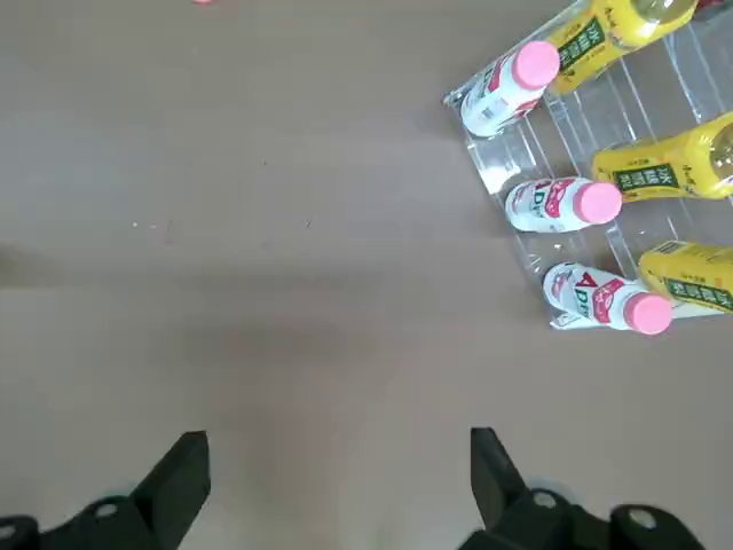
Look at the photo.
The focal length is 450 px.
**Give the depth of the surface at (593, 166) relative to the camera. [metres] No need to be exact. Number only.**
0.50

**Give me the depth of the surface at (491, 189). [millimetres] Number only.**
604

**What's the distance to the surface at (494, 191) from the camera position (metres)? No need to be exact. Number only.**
0.60

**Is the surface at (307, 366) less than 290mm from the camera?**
no

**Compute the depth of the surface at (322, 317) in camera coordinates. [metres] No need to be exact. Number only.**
0.63

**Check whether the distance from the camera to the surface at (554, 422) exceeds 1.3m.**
no

